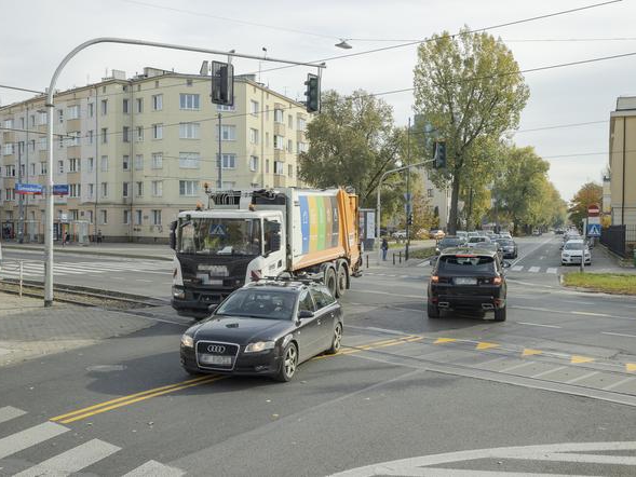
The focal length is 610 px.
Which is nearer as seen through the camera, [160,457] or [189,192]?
[160,457]

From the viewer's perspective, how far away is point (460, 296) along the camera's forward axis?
14.6 metres

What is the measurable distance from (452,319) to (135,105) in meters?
50.3

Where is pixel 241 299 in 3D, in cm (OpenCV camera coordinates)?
(-127, 101, 1011)

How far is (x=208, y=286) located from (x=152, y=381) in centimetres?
483

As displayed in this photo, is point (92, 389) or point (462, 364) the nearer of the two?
point (92, 389)

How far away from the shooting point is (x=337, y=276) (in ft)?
62.4

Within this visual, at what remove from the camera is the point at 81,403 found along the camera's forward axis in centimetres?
772

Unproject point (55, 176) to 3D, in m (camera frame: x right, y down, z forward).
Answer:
(-28.83, -6.82, 66.96)

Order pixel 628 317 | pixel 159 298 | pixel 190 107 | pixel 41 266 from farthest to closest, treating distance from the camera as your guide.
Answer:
pixel 190 107 → pixel 41 266 → pixel 159 298 → pixel 628 317

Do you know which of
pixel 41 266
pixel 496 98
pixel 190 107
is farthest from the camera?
pixel 190 107

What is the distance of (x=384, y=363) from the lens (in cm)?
1027

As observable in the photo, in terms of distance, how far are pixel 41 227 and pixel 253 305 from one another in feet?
216

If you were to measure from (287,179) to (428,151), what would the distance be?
2178cm

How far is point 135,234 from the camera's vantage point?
59048 mm

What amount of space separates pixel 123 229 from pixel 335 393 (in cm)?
5498

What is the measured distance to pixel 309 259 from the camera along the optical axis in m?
16.8

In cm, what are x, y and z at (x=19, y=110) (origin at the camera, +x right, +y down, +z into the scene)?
(-3470, -1490, 7091)

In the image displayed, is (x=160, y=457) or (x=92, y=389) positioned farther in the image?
(x=92, y=389)

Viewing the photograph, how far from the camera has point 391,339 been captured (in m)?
12.5

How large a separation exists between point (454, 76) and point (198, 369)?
41.7 meters

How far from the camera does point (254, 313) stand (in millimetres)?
9664

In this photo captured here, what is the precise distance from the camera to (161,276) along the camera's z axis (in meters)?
26.9
